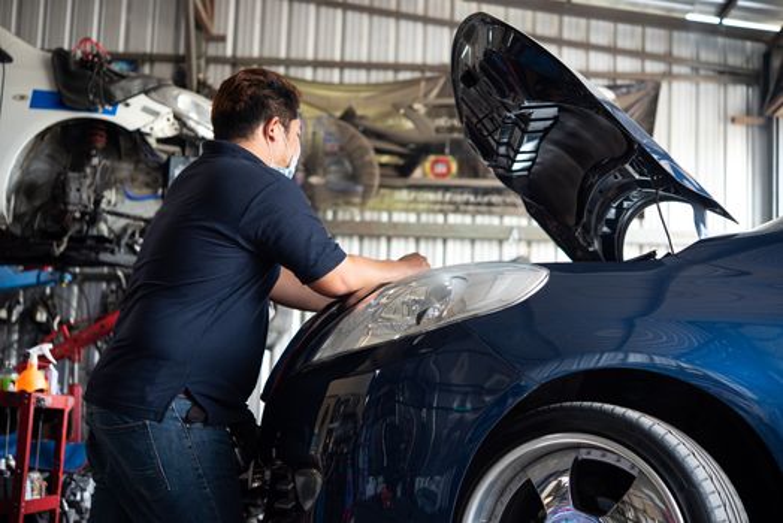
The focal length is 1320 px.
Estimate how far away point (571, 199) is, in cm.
366.8
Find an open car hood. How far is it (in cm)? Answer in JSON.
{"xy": [562, 142], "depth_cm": 342.7}
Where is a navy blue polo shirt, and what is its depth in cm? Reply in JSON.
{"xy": [208, 287], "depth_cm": 292.0}
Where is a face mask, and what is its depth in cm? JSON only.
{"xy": [290, 165], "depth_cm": 326.9}
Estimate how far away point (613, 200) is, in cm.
350.3
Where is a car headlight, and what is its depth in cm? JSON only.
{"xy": [432, 302], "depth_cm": 278.9}
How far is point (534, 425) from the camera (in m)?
2.581
